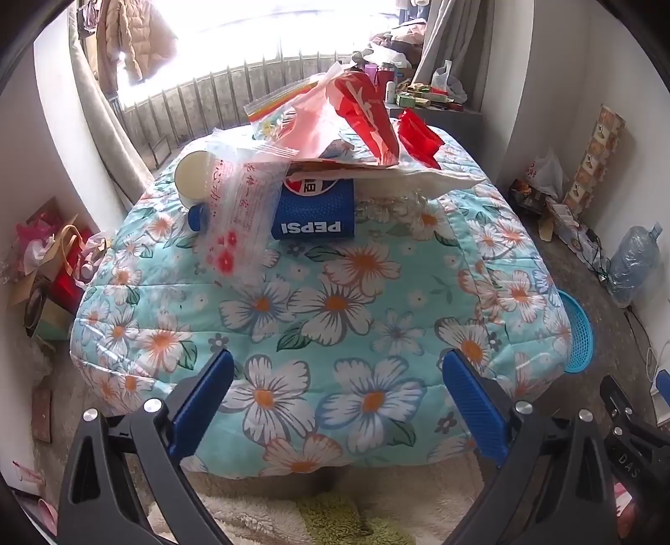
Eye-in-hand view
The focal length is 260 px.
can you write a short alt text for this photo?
a gripper's two blue-padded jaws reach toward a flowery teal cover with a pepsi cup and some plastic packaging on it.
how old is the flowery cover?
the photo can't tell me how old the cover is.
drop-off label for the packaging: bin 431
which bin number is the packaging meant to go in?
bin 431
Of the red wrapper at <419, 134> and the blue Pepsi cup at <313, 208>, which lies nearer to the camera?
blue Pepsi cup
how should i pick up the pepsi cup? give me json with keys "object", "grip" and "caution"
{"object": "pepsi cup", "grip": "hold it gently around the sides", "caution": "don't squeeze hard, and clear the plastic lying over it first"}
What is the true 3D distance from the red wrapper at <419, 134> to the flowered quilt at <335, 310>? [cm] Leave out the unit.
22.1
